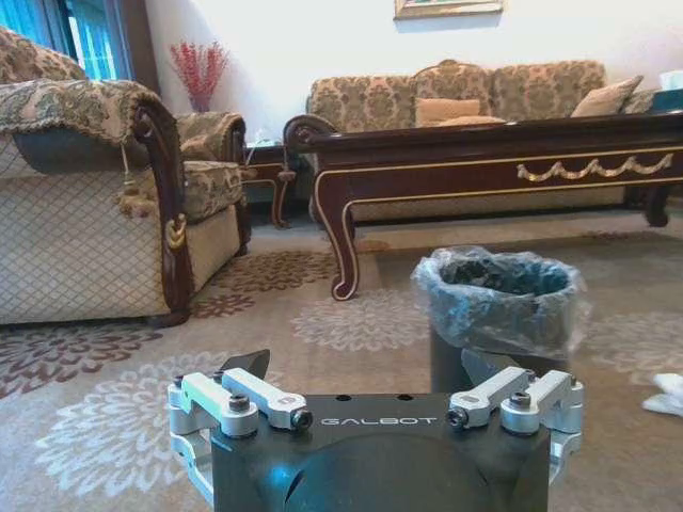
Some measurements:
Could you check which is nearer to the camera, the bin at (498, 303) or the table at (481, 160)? The bin.
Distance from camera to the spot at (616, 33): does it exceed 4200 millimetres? No.
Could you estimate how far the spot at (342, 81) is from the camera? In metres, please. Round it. 2.92 metres.
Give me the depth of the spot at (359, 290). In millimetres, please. 1431 millimetres.
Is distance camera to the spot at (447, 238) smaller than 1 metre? No.
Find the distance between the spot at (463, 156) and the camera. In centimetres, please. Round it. 123 centimetres.
